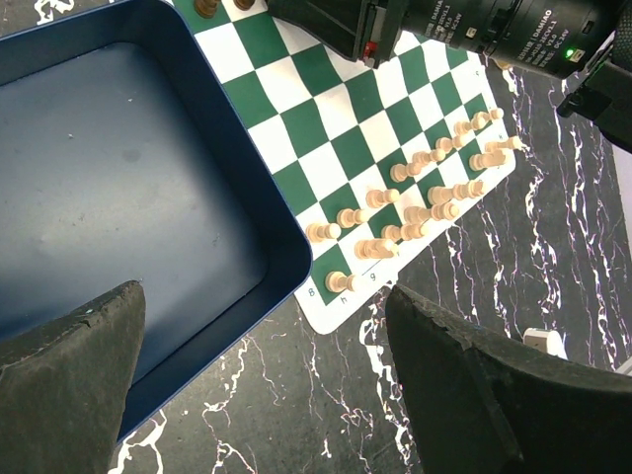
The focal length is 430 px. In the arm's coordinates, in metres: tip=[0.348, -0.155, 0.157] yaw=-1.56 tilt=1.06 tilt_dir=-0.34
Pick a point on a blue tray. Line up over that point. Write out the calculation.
Blue tray: pixel (64, 175)
Where the gripper would land: (149, 285)
Gap right in the image ≈ -0.051 m
Gap up in the image ≈ 0.065 m
Image right, in the arm's axes = (cos(yaw), sin(yaw)) = (cos(-1.56), sin(-1.56)) = (0.011, -1.000)
Image up, in the arm's axes = (-sin(yaw), cos(yaw)) = (1.000, 0.011)
Move = gap right × image right + gap up × image up = -0.051 × (0.011, -1.000) + 0.065 × (1.000, 0.011) = (0.064, 0.052) m
Goal = tip + move = (0.348, -0.155) + (0.064, 0.052) = (0.412, -0.103) m
Distance to move = √(0.064² + 0.052²) = 0.082 m
Lined up before moving (within 0.02 m)? 0.082 ≥ 0.02, so no
